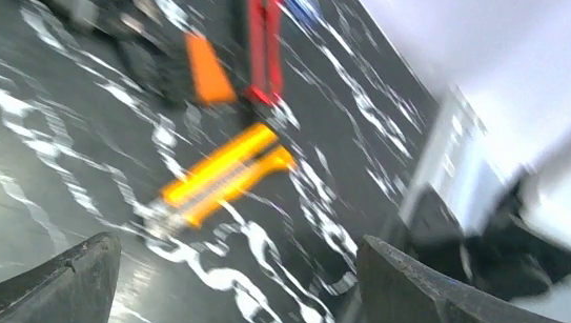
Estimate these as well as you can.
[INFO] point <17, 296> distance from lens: 8 cm
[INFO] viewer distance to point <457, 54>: 61 cm
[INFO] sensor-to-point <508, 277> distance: 35 cm
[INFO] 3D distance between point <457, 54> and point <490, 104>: 9 cm
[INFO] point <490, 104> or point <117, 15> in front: point <117, 15>
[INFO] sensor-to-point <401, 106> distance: 54 cm
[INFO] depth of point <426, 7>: 59 cm
